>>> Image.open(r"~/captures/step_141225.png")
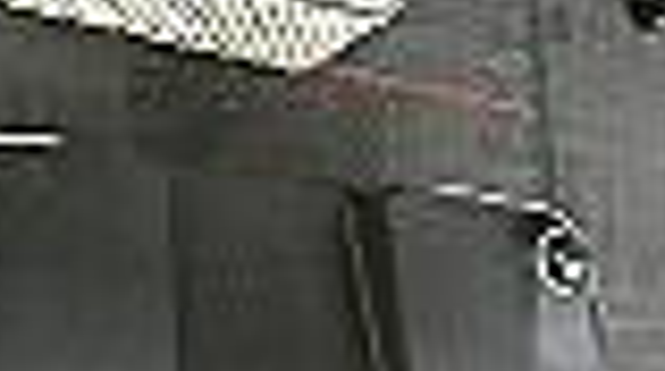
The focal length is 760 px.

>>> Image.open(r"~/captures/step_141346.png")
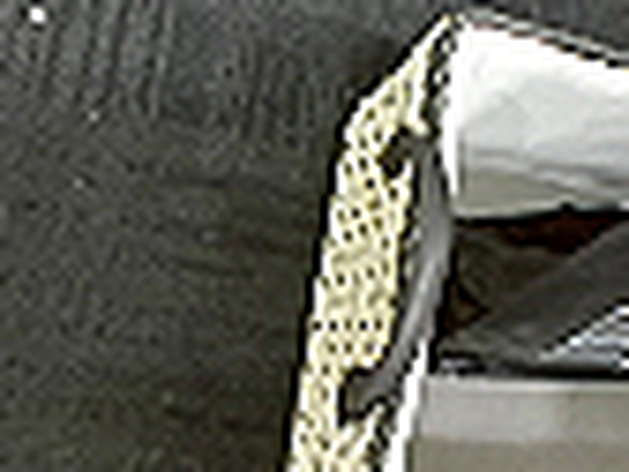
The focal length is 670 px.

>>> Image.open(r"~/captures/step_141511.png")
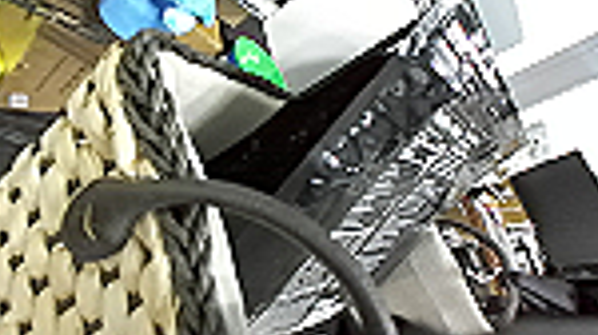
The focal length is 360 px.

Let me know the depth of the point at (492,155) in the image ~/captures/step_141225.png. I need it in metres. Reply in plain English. Roughly 1.095 m from the viewpoint.
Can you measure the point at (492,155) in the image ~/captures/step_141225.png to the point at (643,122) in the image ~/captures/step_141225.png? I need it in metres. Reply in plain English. Just about 0.355 m.
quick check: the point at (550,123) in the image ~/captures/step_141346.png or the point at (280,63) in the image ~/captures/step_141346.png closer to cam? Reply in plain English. That's the point at (550,123) in the image ~/captures/step_141346.png.
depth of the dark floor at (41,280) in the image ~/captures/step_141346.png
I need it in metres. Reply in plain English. That's 0.445 m.
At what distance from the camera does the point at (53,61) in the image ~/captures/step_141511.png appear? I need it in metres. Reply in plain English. It's roughly 0.705 m from the lens.
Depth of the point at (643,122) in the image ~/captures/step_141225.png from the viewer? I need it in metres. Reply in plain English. It's roughly 1.305 m from the lens.
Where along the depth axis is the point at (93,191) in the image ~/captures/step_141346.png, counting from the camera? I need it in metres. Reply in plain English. 0.460 m.
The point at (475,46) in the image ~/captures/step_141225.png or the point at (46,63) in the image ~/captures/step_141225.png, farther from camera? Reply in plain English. The point at (475,46) in the image ~/captures/step_141225.png is farther.
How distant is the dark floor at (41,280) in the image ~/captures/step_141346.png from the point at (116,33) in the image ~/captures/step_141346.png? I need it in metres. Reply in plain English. About 0.170 m apart.
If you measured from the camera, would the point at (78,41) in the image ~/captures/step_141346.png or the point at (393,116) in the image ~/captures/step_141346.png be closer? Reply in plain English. The nearer one is the point at (393,116) in the image ~/captures/step_141346.png.
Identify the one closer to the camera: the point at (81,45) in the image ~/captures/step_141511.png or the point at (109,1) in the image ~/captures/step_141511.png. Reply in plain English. It looks like the point at (109,1) in the image ~/captures/step_141511.png is nearer.
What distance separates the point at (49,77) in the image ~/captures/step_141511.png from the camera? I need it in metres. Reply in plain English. Looks like 0.742 m.
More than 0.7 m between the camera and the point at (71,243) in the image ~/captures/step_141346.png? nope
